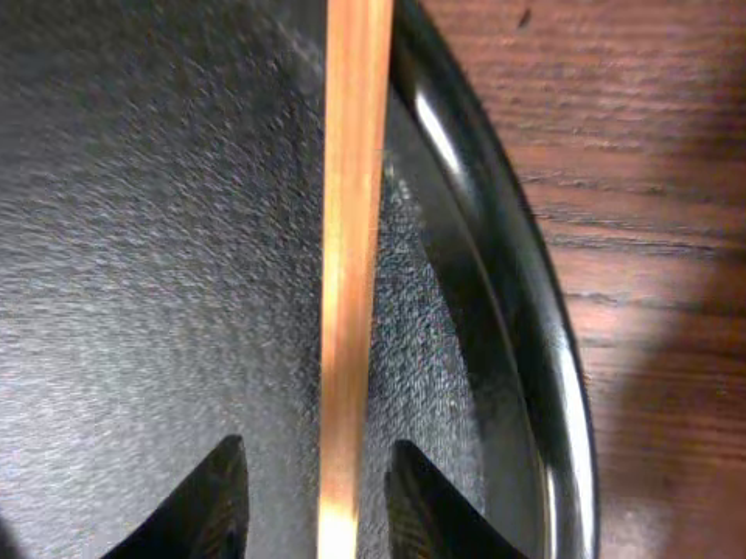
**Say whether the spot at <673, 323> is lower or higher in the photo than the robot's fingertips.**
Higher.

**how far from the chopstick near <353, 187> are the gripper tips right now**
53 mm.

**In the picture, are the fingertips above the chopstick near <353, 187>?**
No.

